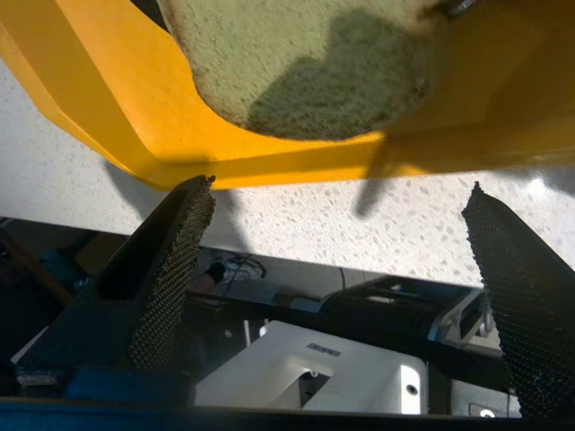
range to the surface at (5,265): 94 centimeters
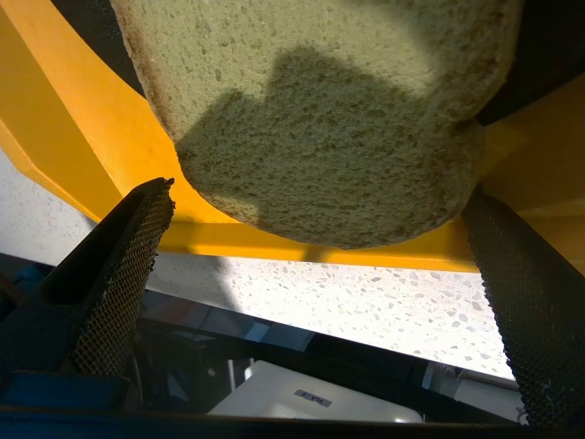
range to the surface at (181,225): 21 centimeters
